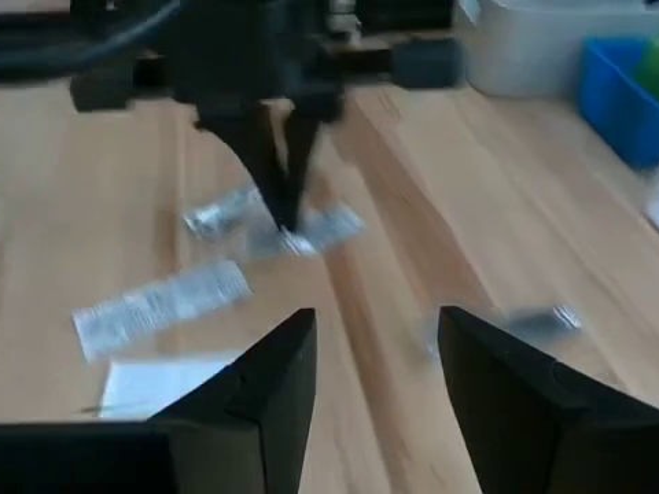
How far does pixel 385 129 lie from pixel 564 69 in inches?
7.03

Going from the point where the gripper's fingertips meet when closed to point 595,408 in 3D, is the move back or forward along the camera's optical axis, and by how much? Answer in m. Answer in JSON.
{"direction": "back", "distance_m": 0.050}

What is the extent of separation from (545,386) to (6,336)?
264 millimetres

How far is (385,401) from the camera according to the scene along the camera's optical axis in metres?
0.215

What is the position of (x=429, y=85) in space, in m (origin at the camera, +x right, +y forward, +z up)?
(0.045, 0.198, 0.072)

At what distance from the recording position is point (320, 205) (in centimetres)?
30.7

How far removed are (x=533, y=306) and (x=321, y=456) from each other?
14.6cm

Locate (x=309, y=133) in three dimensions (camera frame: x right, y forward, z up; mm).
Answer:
(-10, 218, 55)

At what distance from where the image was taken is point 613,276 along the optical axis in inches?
10.66

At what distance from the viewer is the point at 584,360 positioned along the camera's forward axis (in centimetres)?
23.2

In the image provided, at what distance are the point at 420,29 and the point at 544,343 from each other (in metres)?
0.399

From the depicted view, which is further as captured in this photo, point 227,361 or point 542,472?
point 227,361

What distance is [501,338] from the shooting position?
0.085 meters

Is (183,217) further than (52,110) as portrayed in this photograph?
No

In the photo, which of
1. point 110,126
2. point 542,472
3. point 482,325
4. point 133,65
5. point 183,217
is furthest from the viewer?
point 110,126

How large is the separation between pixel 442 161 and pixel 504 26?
131 mm

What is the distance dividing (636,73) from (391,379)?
306 millimetres

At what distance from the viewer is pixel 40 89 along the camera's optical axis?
0.398 meters

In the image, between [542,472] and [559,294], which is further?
[559,294]

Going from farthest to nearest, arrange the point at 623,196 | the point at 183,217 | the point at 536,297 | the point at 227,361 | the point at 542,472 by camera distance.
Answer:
1. the point at 623,196
2. the point at 183,217
3. the point at 536,297
4. the point at 227,361
5. the point at 542,472

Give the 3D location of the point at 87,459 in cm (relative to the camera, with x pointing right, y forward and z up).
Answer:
(-1.9, 3.5, -1.7)

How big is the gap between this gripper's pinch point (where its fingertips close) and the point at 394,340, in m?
0.134

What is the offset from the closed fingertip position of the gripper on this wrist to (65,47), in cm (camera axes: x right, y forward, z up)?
(-8.6, 1.4, 7.3)

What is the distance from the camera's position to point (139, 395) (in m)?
0.214

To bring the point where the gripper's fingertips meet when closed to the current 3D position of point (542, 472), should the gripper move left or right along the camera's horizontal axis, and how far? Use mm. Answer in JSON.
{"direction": "right", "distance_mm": 17}

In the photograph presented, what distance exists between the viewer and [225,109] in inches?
8.06

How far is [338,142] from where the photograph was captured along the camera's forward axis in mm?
358
